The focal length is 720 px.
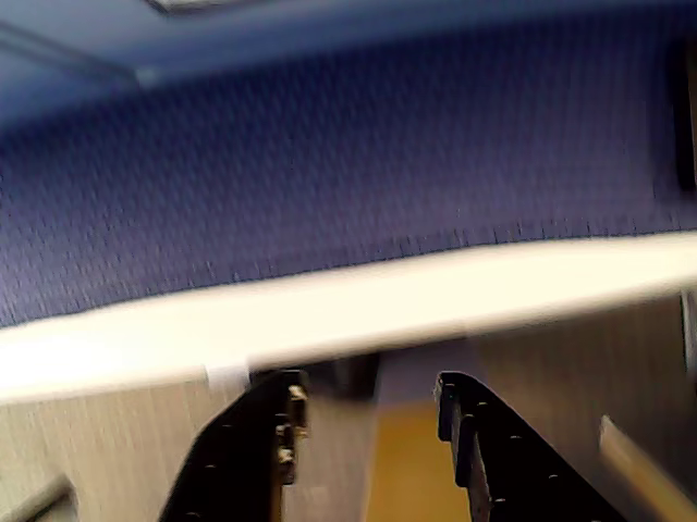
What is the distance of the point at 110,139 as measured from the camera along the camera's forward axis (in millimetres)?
334

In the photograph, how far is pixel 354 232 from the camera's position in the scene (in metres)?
0.332

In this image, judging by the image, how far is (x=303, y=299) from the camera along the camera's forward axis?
1.118 ft

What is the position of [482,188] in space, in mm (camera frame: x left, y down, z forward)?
(-50, -32, 324)

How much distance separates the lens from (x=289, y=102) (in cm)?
32.5

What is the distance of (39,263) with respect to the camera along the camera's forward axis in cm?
34.8

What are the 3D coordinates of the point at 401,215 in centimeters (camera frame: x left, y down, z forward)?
(-1.3, -1.9, 32.9)

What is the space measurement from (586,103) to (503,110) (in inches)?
1.47

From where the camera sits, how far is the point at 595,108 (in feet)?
1.035

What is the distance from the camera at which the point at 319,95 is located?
323 millimetres

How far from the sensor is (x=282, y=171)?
1.083 ft

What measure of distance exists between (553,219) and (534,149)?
0.033m

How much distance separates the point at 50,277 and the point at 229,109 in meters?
0.125

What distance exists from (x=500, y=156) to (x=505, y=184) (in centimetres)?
1.3

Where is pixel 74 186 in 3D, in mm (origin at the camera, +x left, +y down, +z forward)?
(146, -35, 339)

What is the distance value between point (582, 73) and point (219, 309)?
0.202 meters

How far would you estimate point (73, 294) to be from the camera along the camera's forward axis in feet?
1.147
